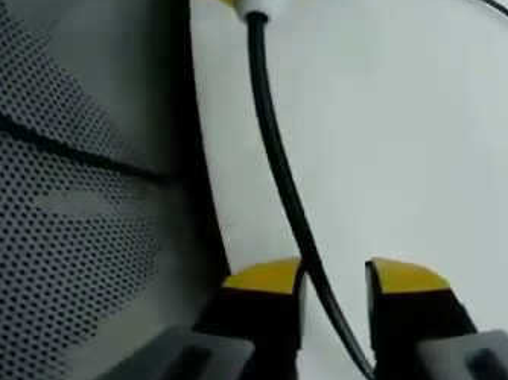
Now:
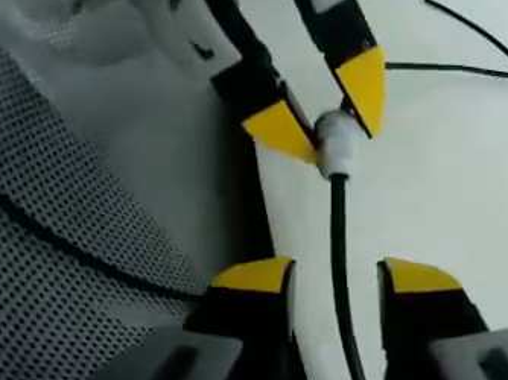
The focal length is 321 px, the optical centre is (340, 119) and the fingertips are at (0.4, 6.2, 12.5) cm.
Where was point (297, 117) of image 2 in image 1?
out of view
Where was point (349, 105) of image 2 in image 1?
out of view
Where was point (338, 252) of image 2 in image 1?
[263, 106]
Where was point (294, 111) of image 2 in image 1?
out of view
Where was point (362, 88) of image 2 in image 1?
out of view
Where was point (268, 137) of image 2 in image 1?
out of view
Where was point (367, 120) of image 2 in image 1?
out of view
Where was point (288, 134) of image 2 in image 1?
out of view
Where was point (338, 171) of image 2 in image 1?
[256, 9]
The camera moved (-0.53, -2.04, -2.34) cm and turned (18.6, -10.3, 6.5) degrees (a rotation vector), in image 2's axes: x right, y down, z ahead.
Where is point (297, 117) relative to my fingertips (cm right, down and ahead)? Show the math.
Same point in image 1: out of view, so can't triangulate
Estimated depth ~ 13.5 cm
Right of the camera = (x - centre x) * depth / focal length = (297 - 340) * 13.5 / 321 = -1.8 cm
Down from the camera = (y - centre y) * depth / focal length = (117 - 119) * 13.5 / 321 = -0.1 cm
Offset = (right, down, depth) - fingertips = (-1.8, -0.1, 13.5) - (0.4, 6.2, 12.5) = (-2.2, -6.3, 1.0) cm
If I closed now, would that point be between the fingertips? no
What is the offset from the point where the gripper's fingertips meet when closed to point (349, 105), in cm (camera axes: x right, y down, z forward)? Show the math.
Same point in image 1: out of view, so can't triangulate
Estimated depth ~ 14.7 cm
Right of the camera = (x - centre x) * depth / focal length = (349 - 340) * 14.7 / 321 = 0.4 cm
Down from the camera = (y - centre y) * depth / focal length = (105 - 119) * 14.7 / 321 = -0.6 cm
Offset = (right, down, depth) - fingertips = (0.4, -0.6, 14.7) - (0.4, 6.2, 12.5) = (0.0, -6.8, 2.2) cm
If I closed now, would that point be between the fingertips? no
